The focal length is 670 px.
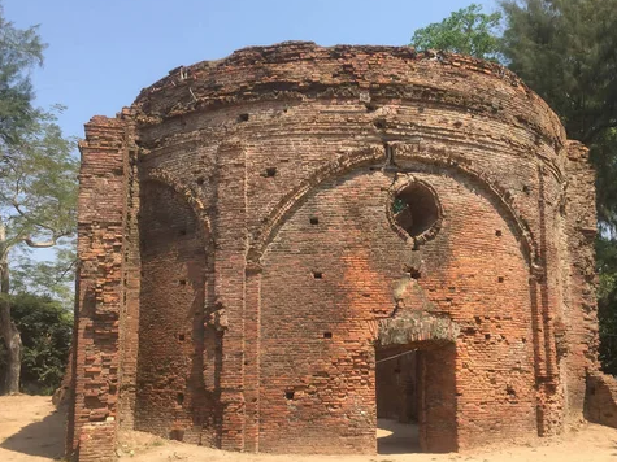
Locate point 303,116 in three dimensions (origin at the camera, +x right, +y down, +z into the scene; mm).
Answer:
(-88, -1977, 11642)

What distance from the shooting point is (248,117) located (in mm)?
11828

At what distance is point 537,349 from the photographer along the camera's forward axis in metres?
12.0

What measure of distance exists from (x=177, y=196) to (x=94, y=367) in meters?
3.35

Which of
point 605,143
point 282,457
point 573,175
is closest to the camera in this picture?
point 282,457

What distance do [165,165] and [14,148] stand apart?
1489 centimetres

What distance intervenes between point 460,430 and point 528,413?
1598 millimetres

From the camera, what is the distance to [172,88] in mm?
12640

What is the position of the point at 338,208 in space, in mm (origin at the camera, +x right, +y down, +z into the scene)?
(504, -381, 11321)

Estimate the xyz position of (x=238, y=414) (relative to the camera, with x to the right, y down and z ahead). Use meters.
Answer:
(-1.10, 2.89, 10.51)

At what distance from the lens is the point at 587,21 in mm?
22666

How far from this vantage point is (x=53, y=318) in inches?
1151

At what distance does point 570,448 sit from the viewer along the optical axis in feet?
37.3

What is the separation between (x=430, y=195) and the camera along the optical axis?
1163 cm

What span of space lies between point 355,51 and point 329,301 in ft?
14.6

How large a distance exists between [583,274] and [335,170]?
22.5ft

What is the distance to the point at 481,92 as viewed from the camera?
1234 centimetres

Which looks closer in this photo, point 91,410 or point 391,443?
point 91,410

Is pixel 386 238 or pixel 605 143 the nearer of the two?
pixel 386 238

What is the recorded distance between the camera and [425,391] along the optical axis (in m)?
11.4

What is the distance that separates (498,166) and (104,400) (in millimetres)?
7903

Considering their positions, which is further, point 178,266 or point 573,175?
point 573,175

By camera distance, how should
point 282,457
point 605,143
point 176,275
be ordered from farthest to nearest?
1. point 605,143
2. point 176,275
3. point 282,457
